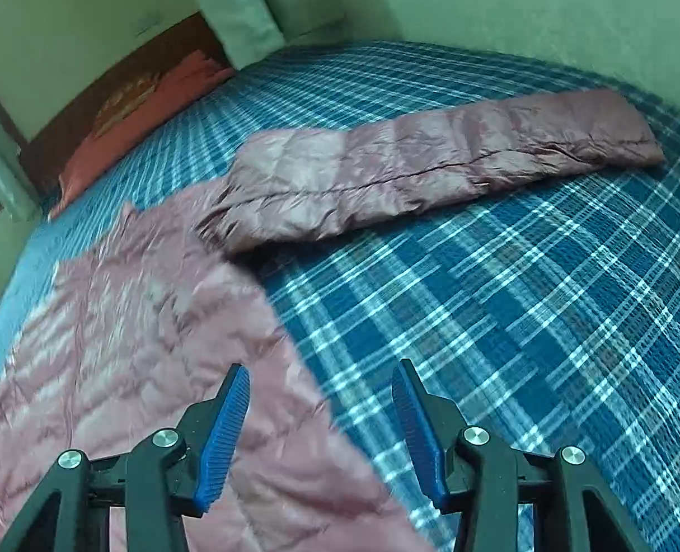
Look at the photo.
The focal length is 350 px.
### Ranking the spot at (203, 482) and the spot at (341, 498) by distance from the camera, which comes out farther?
Ranking the spot at (203, 482) and the spot at (341, 498) by depth, the farther comes out as the spot at (341, 498).

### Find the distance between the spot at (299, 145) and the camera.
In camera coordinates, the spot at (299, 145) has a depth of 312 millimetres.

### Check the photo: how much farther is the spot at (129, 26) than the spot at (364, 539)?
Depth-wise, the spot at (129, 26) exceeds the spot at (364, 539) by 1013 millimetres.

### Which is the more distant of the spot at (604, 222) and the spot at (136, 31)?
Checking the spot at (604, 222) against the spot at (136, 31), the farther from the camera turns out to be the spot at (136, 31).

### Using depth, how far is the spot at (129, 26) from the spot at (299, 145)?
The distance of the spot at (129, 26) from the spot at (299, 145) is about 1715 millimetres.

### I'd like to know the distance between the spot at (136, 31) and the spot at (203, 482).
The distance separating the spot at (136, 31) and the spot at (203, 482) is roughly 1945 millimetres.

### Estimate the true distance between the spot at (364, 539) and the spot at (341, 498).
Between the spot at (364, 539) and the spot at (341, 498), the distance is 23 millimetres.

